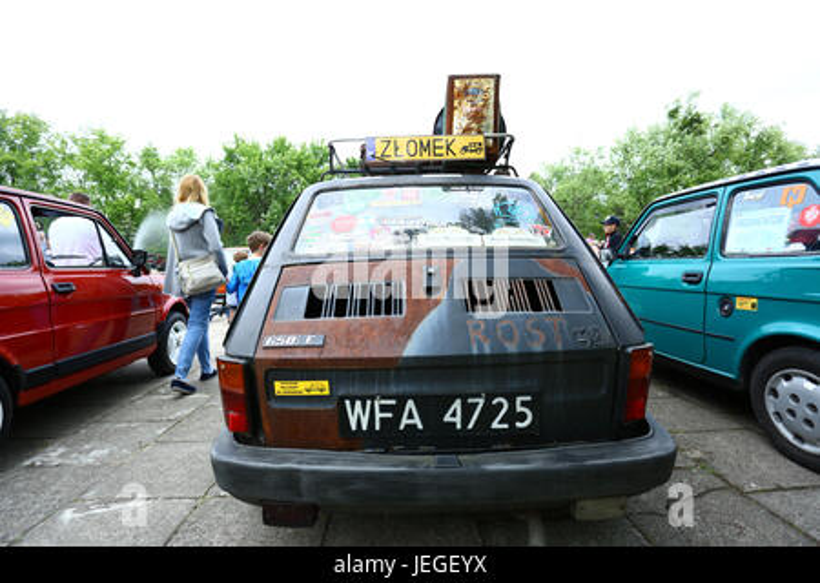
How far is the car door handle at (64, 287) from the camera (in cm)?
289.6
